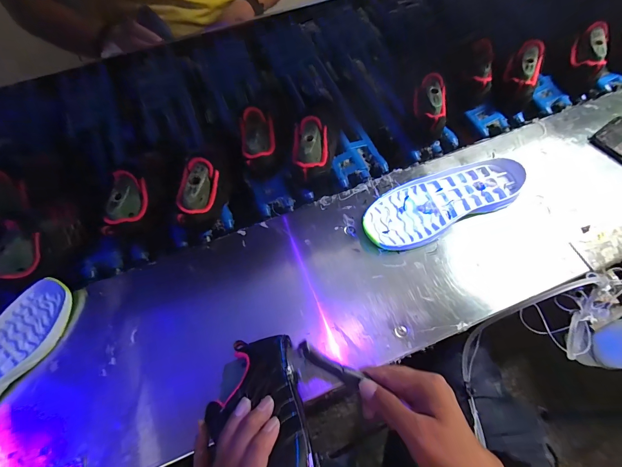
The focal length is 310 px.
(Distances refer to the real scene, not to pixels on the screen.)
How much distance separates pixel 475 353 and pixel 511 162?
0.969ft

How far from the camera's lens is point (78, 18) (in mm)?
566

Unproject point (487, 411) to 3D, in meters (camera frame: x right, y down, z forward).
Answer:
(0.254, 0.255, 0.443)

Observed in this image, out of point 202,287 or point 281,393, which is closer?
point 281,393

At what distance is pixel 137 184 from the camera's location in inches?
17.50

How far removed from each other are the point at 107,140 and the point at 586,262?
795mm

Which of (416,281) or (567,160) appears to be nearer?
(416,281)

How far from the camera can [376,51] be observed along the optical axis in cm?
65.9

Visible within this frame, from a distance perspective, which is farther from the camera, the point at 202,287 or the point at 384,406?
the point at 202,287

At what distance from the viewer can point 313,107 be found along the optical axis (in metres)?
0.588

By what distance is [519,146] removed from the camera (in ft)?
1.630

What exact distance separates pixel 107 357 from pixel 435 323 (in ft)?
1.351

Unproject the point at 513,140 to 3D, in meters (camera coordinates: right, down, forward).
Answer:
(0.330, -0.152, 0.505)

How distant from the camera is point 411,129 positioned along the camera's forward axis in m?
0.553

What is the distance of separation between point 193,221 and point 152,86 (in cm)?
37.3

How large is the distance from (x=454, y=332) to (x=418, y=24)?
2.160ft

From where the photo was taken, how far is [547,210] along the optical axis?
1.472 ft

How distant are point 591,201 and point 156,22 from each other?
2.313ft

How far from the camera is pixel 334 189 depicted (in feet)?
1.738

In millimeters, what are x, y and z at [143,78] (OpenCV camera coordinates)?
(-348, -321, 642)

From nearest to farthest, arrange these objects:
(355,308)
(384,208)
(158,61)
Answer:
(355,308), (384,208), (158,61)

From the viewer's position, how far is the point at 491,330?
41.21 inches

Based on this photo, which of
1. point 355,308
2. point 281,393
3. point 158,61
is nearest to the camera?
point 281,393
